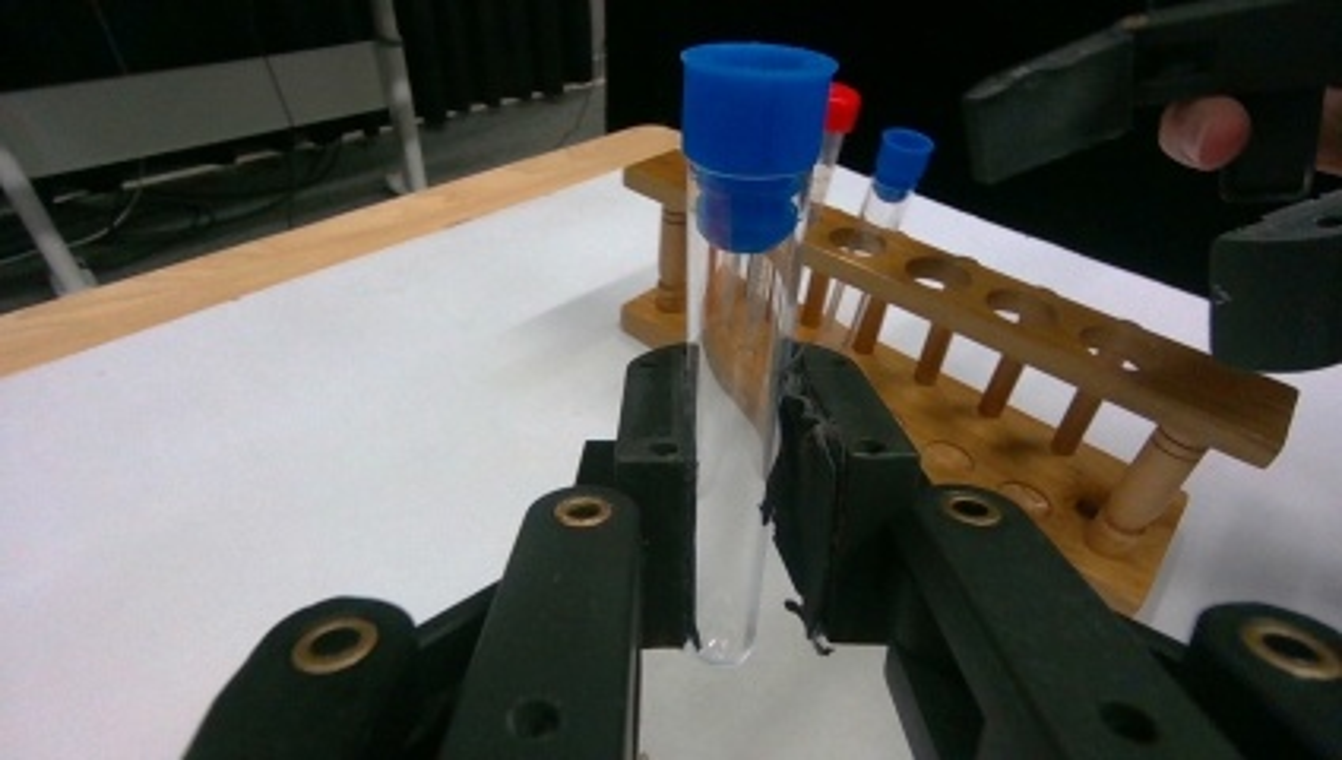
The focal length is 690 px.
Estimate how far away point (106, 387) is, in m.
0.293
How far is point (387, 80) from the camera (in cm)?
158.1
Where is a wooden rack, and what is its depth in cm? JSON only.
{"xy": [1226, 419], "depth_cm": 18.5}
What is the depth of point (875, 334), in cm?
31.1
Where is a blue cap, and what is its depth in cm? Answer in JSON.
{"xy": [906, 147], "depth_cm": 22.3}
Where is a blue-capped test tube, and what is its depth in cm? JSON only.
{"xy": [758, 83], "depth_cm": 5.9}
